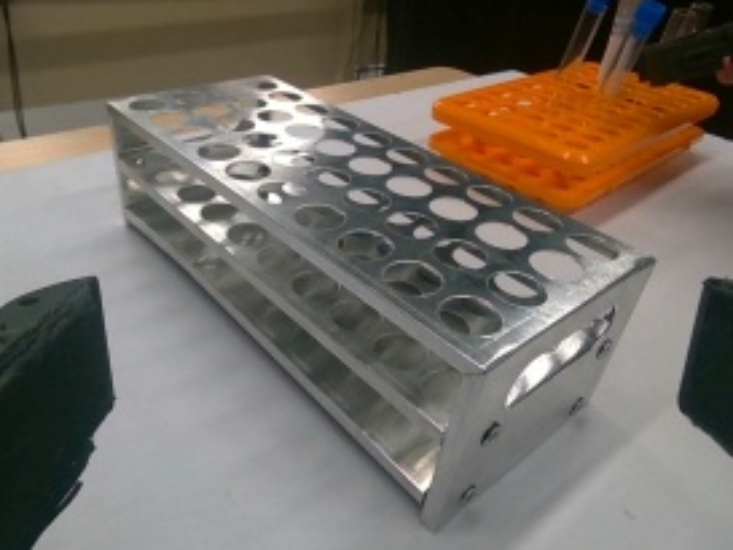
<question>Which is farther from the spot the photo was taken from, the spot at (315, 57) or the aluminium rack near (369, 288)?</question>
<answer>spot at (315, 57)</answer>
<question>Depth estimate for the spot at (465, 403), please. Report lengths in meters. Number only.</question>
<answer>0.164</answer>
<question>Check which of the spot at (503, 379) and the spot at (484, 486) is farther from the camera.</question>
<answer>spot at (484, 486)</answer>
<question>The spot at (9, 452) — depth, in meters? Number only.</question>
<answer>0.063</answer>
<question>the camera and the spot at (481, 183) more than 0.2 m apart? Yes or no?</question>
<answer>Yes.</answer>
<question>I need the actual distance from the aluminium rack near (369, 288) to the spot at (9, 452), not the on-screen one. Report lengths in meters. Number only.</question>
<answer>0.124</answer>
